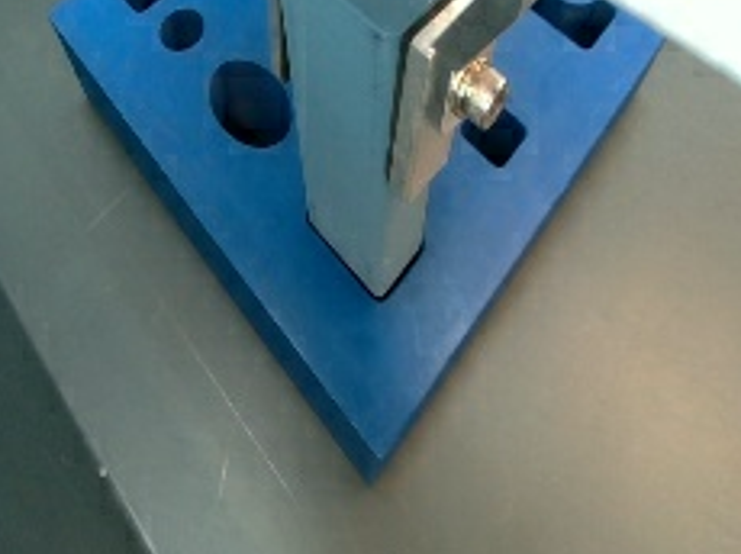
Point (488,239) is 5.0 centimetres above the table.
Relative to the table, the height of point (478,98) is 13.7 centimetres.
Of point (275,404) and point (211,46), point (211,46) is higher.
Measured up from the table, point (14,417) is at 3.0 centimetres.
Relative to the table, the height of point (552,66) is 5.0 centimetres.
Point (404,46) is 14.0 centimetres above the table.
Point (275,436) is 0.0 centimetres above the table.
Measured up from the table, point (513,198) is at 5.0 centimetres.
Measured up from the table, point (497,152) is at 2.9 centimetres.
